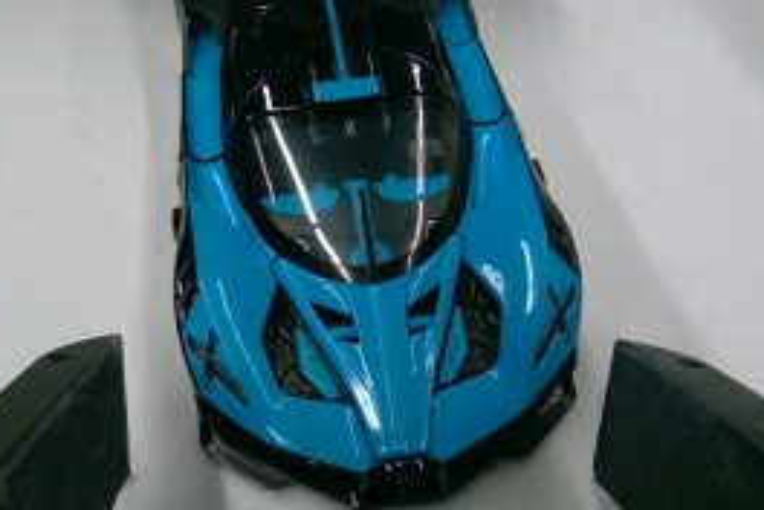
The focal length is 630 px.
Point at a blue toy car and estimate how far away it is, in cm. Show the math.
Location: (380, 282)
Endpoints: (177, 241), (571, 241)
Span in the image = 571 - 177 = 394 px
Real span ≈ 6.5 cm
Depth = focal length × real span / span in the image = 630 × 6.5 / 394 = 10.4 cm
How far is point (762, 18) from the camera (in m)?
0.162
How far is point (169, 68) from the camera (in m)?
0.169
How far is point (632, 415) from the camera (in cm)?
8.3
